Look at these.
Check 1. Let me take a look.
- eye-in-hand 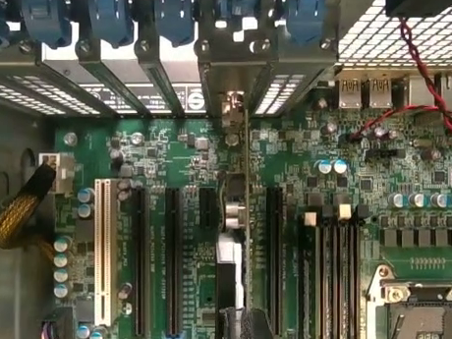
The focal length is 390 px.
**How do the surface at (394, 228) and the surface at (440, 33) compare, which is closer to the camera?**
the surface at (440, 33)

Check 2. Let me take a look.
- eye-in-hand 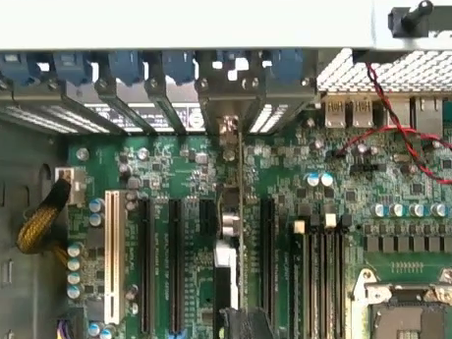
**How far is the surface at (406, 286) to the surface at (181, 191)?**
approx. 16.3 cm

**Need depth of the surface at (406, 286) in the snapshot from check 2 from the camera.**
approx. 25.7 cm

